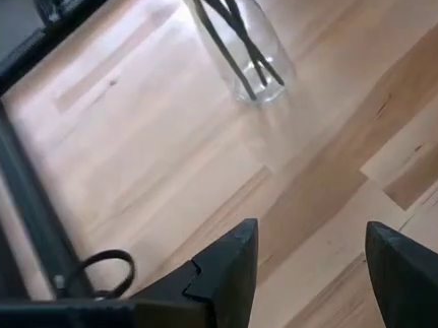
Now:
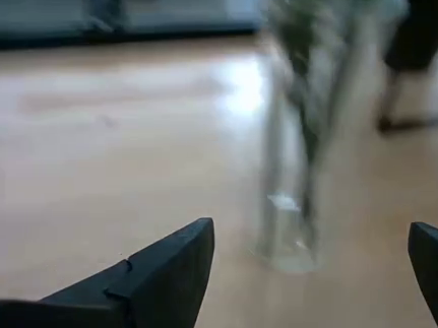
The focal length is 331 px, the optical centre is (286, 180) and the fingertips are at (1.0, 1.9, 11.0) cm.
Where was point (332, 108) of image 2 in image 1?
out of view
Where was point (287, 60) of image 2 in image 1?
out of view
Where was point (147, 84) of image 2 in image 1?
[118, 41]
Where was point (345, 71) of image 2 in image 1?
out of view
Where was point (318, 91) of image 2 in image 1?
out of view
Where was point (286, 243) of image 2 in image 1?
[260, 84]
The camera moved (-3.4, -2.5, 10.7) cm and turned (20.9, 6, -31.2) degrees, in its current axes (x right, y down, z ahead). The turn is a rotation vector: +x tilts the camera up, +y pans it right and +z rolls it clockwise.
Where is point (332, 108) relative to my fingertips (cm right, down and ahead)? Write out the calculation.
Same point in image 1: out of view, so can't triangulate
Estimated depth ≈ 12.7 cm
Right of the camera = (x - centre x) * depth / focal length = (332 - 286) * 12.7 / 331 = 1.8 cm
Down from the camera = (y - centre y) * depth / focal length = (108 - 180) * 12.7 / 331 = -2.8 cm
From the fingertips = (right, down, depth) - fingertips = (1.8, -2.8, 12.7) - (1.0, 1.9, 11.0) = (0.8, -4.7, 1.7) cm
If I closed now, would that point be between the fingertips? no
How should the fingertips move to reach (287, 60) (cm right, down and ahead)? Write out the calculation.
Same point in image 1: out of view, so can't triangulate
Estimated depth ≈ 11.0 cm
Right of the camera = (x - centre x) * depth / focal length = (287 - 286) * 11.0 / 331 = 0.0 cm
Down from the camera = (y - centre y) * depth / focal length = (60 - 180) * 11.0 / 331 = -4.0 cm
From the fingertips = (right, down, depth) - fingertips = (0.0, -4.0, 11.0) - (1.0, 1.9, 11.0) = (-1.0, -5.9, 0.0) cm
If I closed now, would that point be between the fingertips? no
